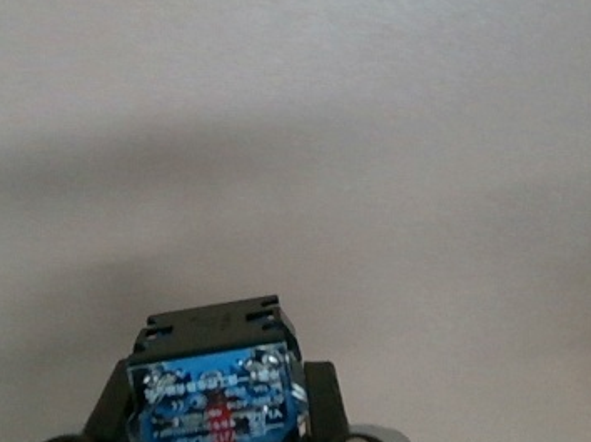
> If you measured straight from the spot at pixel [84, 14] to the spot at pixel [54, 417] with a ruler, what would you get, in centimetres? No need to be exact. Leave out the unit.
18
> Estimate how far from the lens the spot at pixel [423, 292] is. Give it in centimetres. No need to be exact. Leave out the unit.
29
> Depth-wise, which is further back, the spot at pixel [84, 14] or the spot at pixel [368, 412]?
spot at pixel [368, 412]
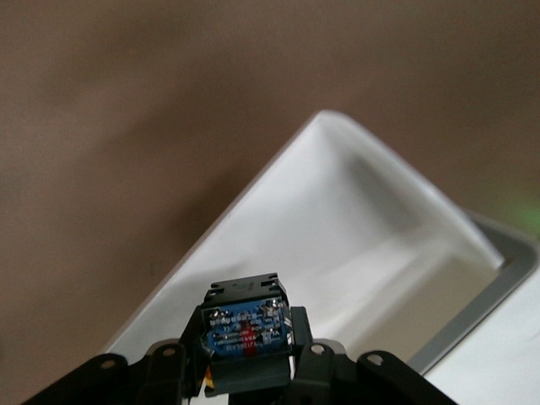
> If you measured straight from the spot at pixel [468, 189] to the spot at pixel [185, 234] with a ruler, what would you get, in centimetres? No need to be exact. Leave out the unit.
41
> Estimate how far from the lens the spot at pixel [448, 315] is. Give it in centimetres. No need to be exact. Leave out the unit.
20
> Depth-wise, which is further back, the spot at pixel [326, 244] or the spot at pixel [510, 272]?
spot at pixel [326, 244]
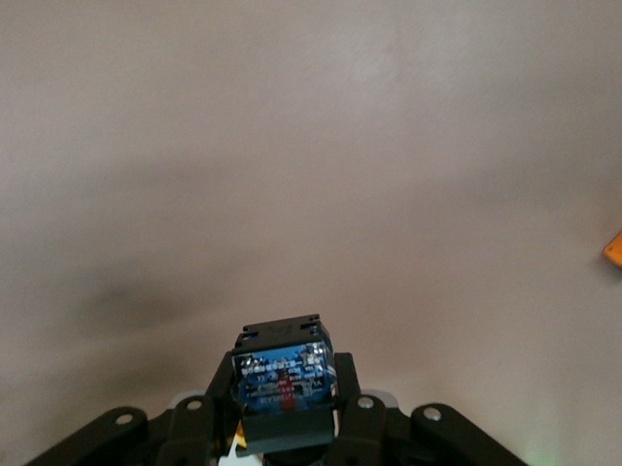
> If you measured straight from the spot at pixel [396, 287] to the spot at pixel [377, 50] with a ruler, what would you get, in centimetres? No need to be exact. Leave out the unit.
29
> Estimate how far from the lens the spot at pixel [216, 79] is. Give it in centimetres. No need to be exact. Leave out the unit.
39
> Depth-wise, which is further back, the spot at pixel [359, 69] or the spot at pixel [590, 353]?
spot at pixel [590, 353]
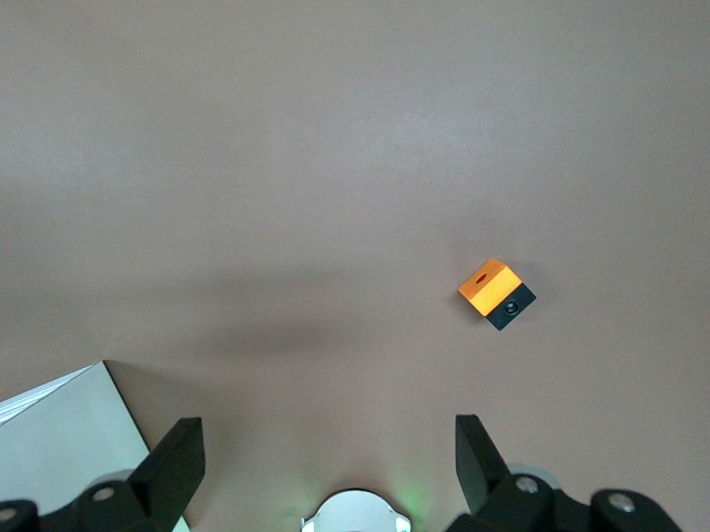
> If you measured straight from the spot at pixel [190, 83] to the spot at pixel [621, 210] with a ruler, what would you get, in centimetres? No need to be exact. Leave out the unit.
67
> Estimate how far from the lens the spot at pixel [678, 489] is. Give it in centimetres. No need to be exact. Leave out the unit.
73
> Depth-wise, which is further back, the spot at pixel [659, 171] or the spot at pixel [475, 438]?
spot at pixel [659, 171]
